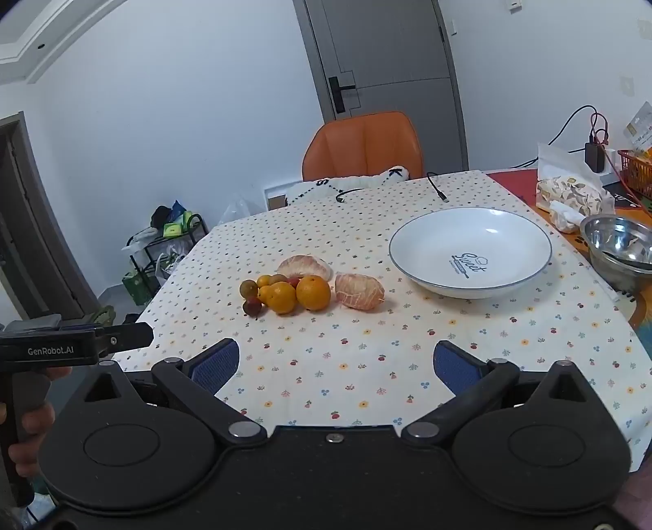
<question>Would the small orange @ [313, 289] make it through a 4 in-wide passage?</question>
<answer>Yes</answer>
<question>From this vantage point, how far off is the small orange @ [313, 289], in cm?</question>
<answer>The camera is 34.4 cm from the small orange @ [313, 289].</answer>
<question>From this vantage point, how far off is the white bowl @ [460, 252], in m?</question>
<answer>Estimated at 0.381 m.</answer>
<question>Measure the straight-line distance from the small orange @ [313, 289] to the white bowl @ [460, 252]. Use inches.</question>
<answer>Around 7.9 in.</answer>
